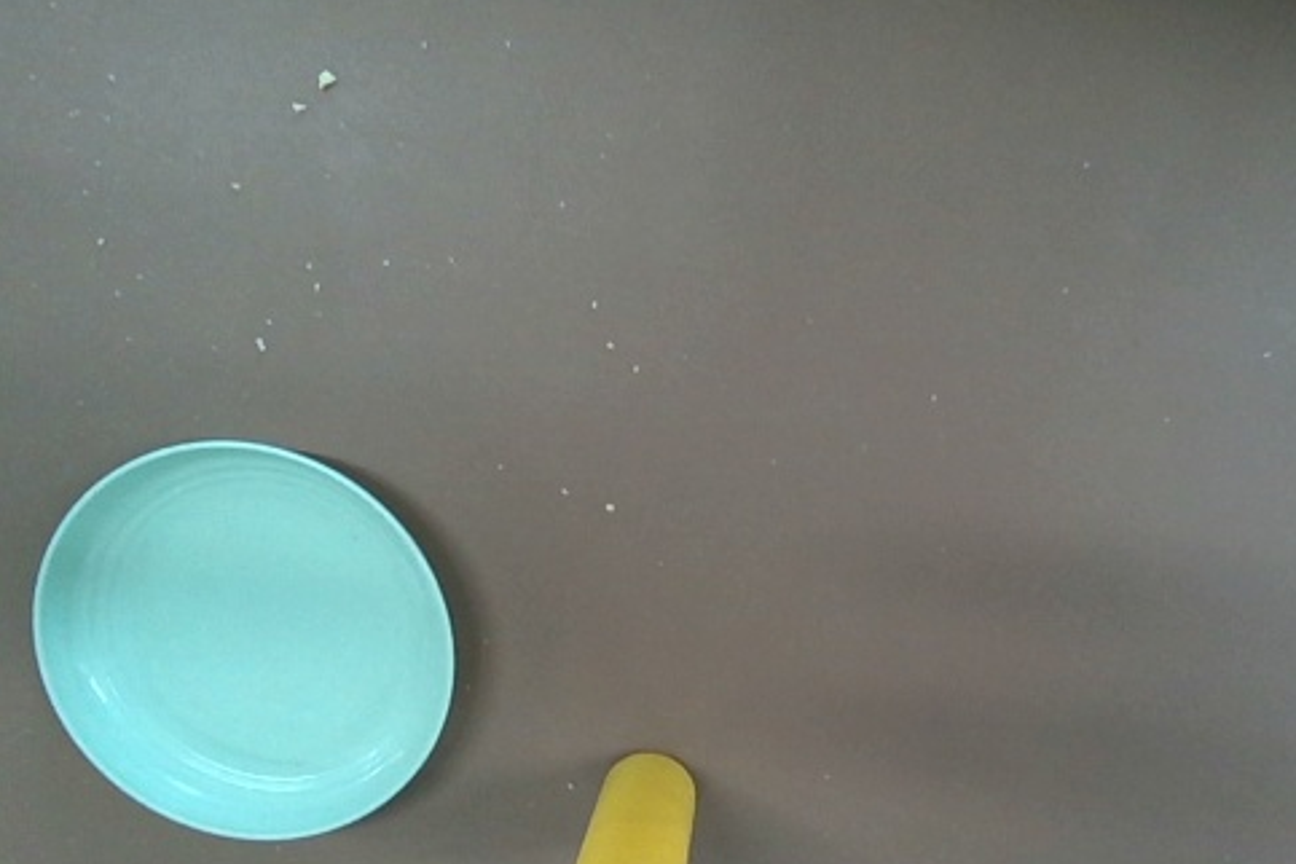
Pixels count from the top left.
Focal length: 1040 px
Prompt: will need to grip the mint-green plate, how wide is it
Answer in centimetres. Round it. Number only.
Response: 20

